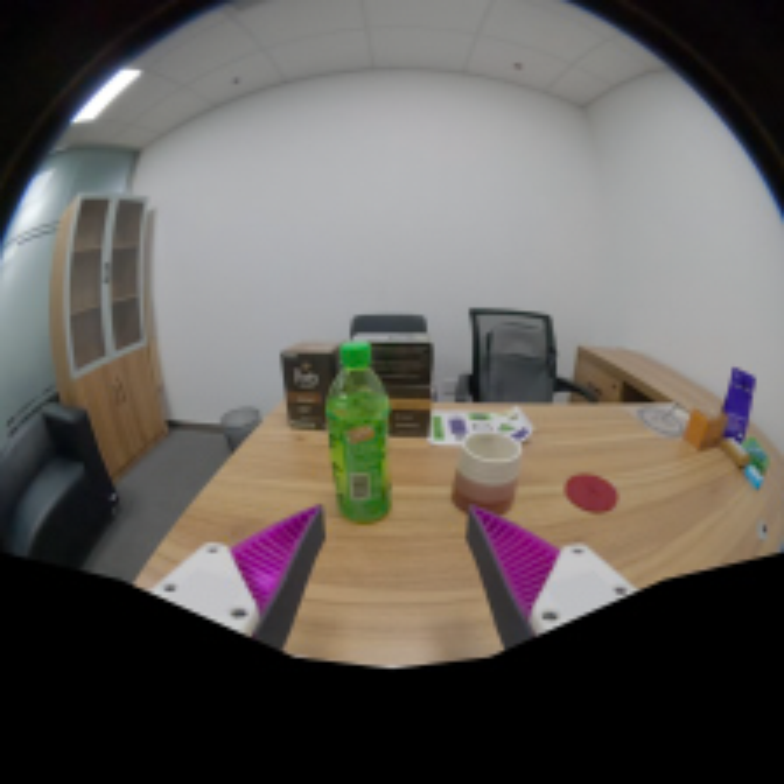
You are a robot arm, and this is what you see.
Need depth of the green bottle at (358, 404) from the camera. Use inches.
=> Looks like 11.9 in.
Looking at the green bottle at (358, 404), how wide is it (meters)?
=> Somewhere near 0.059 m.
